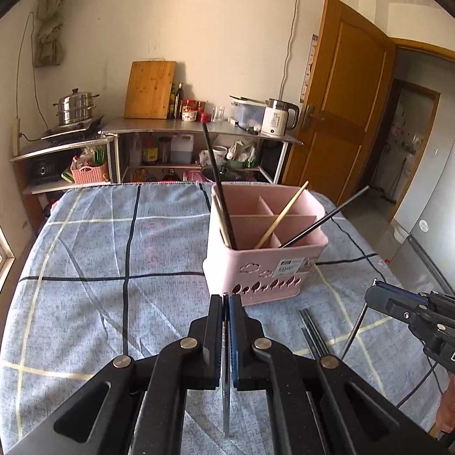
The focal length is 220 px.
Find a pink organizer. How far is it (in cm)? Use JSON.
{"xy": [267, 274], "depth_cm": 27.1}
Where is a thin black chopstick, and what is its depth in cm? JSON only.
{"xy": [300, 236], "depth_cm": 23.5}
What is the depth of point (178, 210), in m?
0.447
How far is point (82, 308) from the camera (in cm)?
24.2
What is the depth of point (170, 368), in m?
0.065
